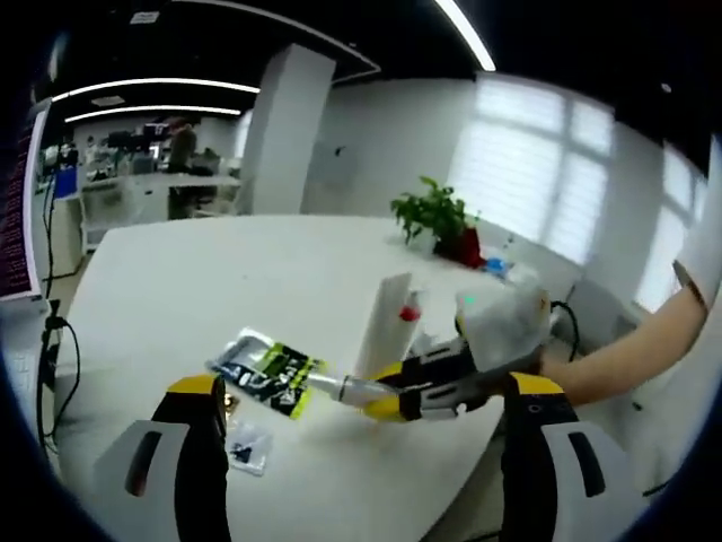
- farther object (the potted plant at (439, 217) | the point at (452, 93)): point at (452, 93)
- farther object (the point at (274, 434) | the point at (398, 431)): point at (398, 431)
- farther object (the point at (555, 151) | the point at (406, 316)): point at (555, 151)
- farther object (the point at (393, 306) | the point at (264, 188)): point at (264, 188)
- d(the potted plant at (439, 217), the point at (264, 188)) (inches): 92.5
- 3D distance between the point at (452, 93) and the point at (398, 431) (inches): 123.9
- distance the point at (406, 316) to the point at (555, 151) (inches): 100.7
